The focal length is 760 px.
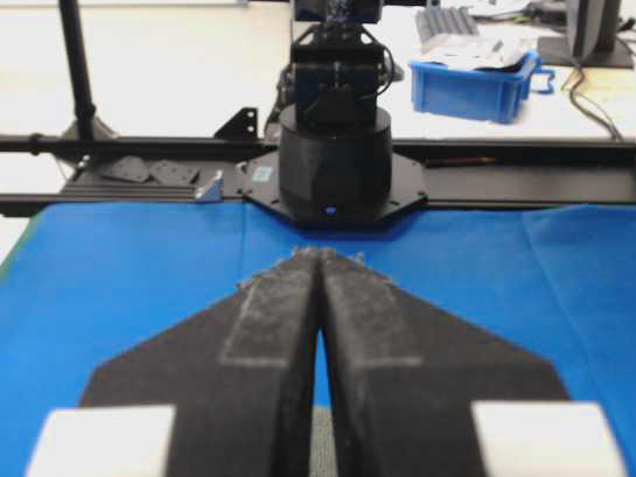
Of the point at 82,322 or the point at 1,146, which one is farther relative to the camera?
the point at 1,146

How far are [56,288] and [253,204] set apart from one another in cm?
22.9

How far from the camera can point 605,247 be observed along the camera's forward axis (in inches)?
29.28

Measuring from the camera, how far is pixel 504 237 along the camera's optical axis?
29.99 inches

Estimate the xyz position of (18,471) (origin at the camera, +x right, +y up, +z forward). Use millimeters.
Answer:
(-197, -154, 497)

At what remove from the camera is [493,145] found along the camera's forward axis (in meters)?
0.929

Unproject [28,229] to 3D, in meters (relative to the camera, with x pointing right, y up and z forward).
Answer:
(-0.292, 0.009, 0.765)

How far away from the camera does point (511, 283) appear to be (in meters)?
0.691

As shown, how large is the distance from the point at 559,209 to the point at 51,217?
1.743 ft

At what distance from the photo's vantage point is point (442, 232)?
0.767 meters

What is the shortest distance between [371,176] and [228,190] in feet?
0.550

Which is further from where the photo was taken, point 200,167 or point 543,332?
point 200,167

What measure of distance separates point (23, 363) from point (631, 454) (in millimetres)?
453

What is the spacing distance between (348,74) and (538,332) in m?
0.308

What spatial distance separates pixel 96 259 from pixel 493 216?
40.3 cm

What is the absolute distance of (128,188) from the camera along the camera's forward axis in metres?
0.856

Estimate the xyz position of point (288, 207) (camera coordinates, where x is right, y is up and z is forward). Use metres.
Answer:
(-0.030, 0.032, 0.779)

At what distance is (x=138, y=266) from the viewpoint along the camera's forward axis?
711 mm

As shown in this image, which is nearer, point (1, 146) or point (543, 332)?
point (543, 332)

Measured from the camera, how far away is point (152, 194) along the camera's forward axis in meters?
0.845

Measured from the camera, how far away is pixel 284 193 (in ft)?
2.652
